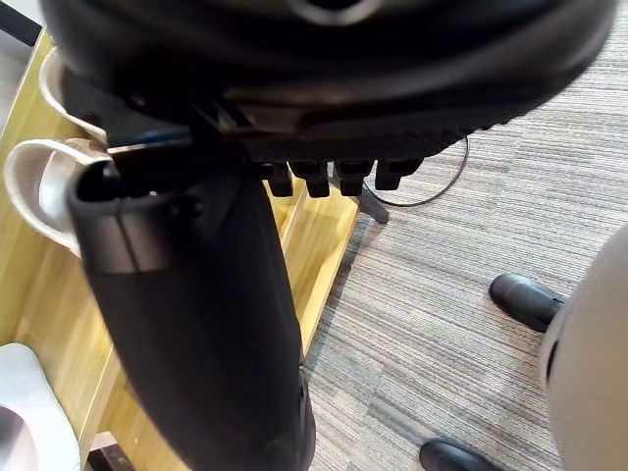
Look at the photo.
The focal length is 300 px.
Query: please estimate depth for point [417, 294]
Result: 57.2 centimetres
Query: please estimate depth for point [63, 161]
Result: 25.4 centimetres
Query: please estimate depth for point [399, 456]
Result: 53.1 centimetres
Query: please estimate depth for point [455, 271]
Result: 54.9 centimetres
Query: please estimate depth for point [380, 284]
Result: 61.1 centimetres
Query: please estimate depth for point [338, 382]
Result: 61.0 centimetres
Query: How far is point [18, 405] from where the picture was taken?
Result: 26.1 centimetres
